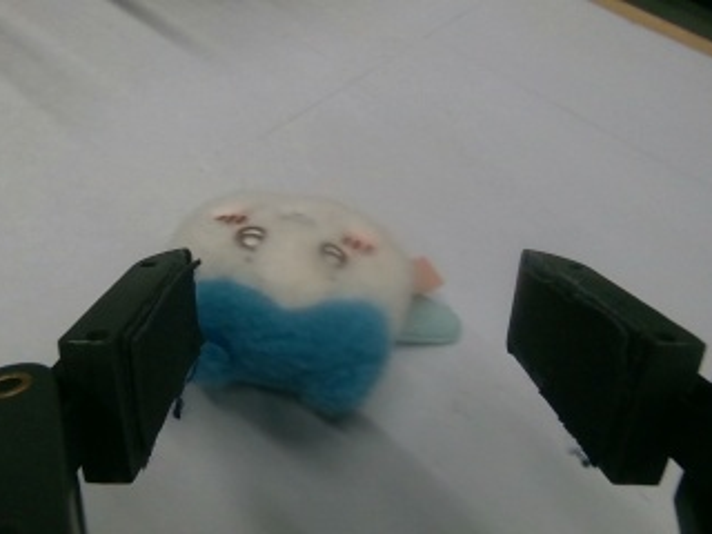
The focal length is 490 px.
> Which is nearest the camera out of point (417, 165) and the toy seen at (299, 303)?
The toy seen at (299, 303)
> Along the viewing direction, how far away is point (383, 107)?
21.9 cm
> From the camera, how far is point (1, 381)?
6.1 cm
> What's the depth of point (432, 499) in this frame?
12.4 cm
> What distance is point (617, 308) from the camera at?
7.9 cm
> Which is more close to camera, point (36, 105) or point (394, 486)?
Point (394, 486)
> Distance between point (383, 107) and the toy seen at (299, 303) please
13.6 cm
